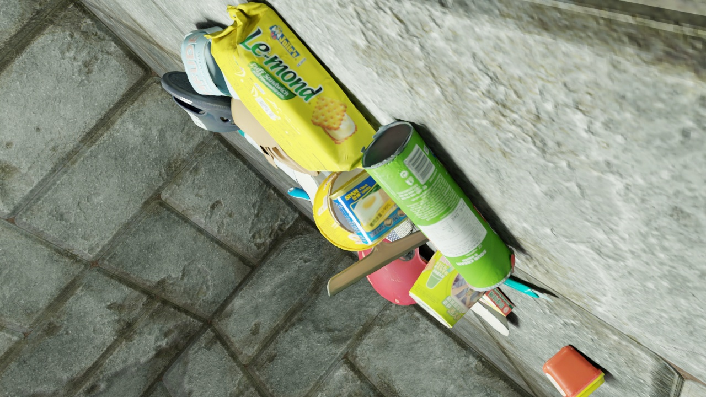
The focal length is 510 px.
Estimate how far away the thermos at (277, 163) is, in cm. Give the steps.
Edges: (238, 132), (296, 177)
Actual size across the view ≈ 18.1 cm
Apparent size = √((296 - 238)² + (177 - 132)²) = 73 px
Depth = focal length × actual size / apparent size = 510 × 18.1 / 73 = 126.5 cm
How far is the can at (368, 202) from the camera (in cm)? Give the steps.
Edges: (344, 183), (387, 235)
Actual size across the view ≈ 9.0 cm
Apparent size = √((387 - 344)² + (235 - 183)²) = 67 px
Depth = focal length × actual size / apparent size = 510 × 9.0 / 67 = 68.5 cm
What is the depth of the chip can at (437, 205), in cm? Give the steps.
Edges: (376, 132), (501, 283)
Actual size across the view ≈ 22.6 cm
Apparent size = √((501 - 376)² + (283 - 132)²) = 196 px
Depth = focal length × actual size / apparent size = 510 × 22.6 / 196 = 58.8 cm
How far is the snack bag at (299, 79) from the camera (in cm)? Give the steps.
Edges: (227, 10), (360, 165)
Actual size across the view ≈ 25.6 cm
Apparent size = √((360 - 227)² + (165 - 10)²) = 204 px
Depth = focal length × actual size / apparent size = 510 × 25.6 / 204 = 64.0 cm
